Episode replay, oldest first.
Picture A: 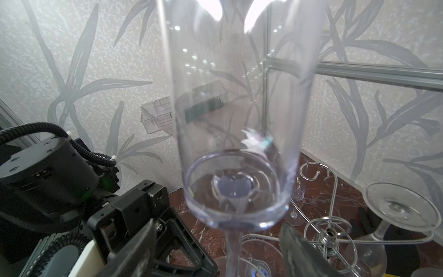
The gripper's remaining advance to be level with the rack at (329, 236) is 5.8 cm.
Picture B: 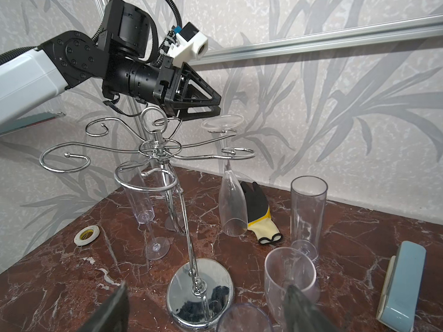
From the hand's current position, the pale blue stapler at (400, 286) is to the right.
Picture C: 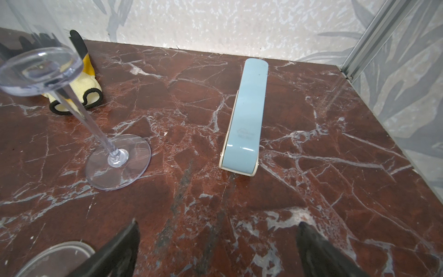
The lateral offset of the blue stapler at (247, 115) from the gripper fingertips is 3.6 cm to the right.
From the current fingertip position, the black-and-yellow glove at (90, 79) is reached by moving 20.3 cm to the left, 5.5 cm up and 21.2 cm forward.
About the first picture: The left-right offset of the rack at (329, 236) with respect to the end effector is 14.2 cm to the right.
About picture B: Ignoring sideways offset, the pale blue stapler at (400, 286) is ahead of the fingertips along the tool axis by 16.0 cm.
